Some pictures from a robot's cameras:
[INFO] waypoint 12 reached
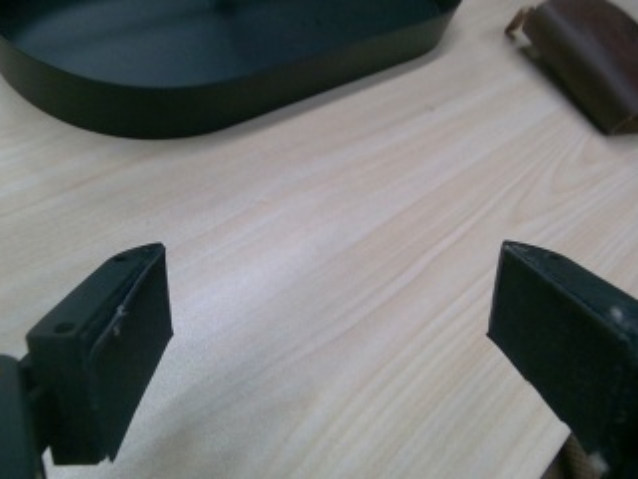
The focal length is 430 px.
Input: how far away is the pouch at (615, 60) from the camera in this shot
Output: Roughly 0.274 m.
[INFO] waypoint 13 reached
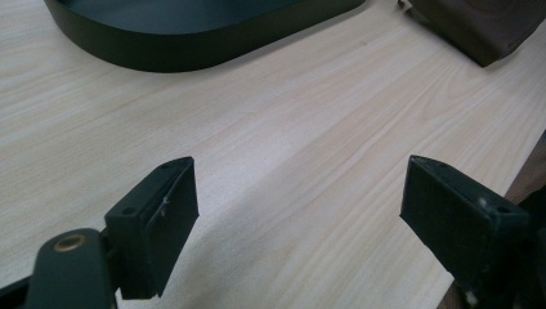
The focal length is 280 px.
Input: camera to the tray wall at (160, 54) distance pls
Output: 0.164 m.
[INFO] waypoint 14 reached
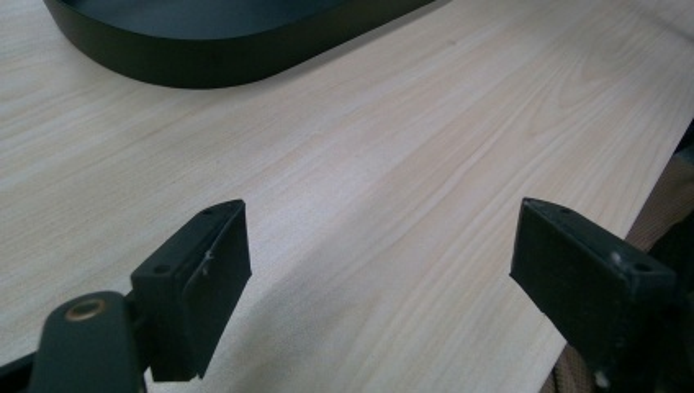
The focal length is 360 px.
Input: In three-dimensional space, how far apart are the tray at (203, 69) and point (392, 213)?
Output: I get 0.112 m.
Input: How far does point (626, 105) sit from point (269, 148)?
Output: Around 0.241 m, point to point.
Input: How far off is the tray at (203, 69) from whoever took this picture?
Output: The tray at (203, 69) sits about 0.167 m away.
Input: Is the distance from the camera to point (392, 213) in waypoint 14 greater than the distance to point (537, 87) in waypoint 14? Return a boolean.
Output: False
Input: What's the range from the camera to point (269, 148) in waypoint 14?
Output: Somewhere near 0.170 m.
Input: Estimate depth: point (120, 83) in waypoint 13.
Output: I'd estimate 0.167 m.
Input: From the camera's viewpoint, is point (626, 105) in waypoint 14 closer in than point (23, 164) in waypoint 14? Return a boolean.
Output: False
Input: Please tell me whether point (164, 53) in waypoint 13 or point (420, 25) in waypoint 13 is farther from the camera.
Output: Point (420, 25) in waypoint 13 is the more distant one.
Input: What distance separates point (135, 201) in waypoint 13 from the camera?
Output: 0.069 m from the camera.
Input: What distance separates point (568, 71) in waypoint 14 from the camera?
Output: It's roughly 0.247 m from the lens.
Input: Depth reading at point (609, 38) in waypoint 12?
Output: Point (609, 38) in waypoint 12 sits about 0.283 m away.
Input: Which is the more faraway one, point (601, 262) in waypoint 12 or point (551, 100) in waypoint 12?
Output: It's point (551, 100) in waypoint 12.
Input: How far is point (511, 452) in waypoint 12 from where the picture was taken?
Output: Depth: 0.157 m.
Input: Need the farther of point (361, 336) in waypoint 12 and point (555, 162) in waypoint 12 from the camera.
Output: Point (555, 162) in waypoint 12 sits farther back.
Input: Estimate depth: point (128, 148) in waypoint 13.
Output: Somewhere near 0.149 m.
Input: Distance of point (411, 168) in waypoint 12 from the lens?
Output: Roughly 0.224 m from the viewpoint.
